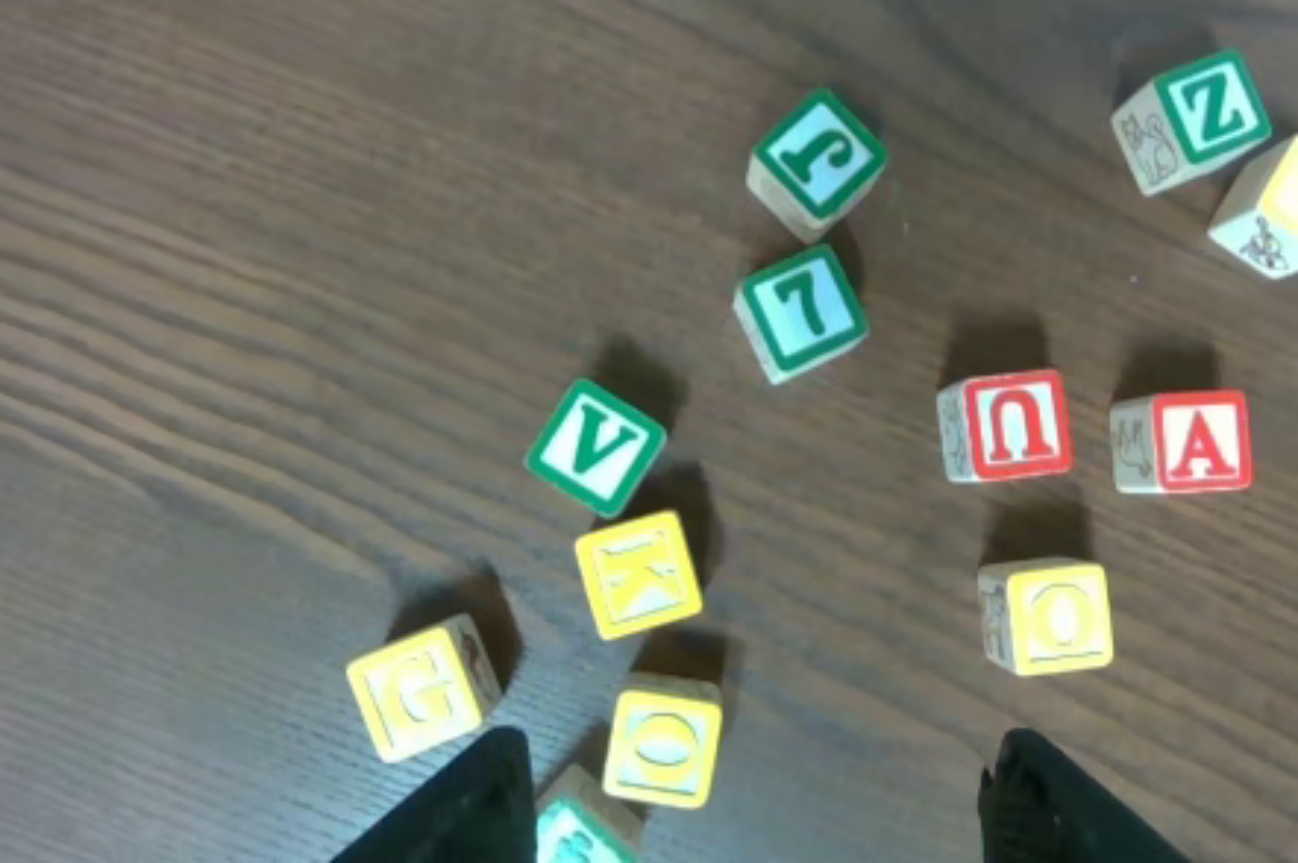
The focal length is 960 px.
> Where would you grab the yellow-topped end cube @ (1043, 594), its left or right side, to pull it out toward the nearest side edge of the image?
right
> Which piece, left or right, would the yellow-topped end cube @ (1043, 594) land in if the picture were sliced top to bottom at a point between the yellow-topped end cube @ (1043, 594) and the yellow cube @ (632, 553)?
right
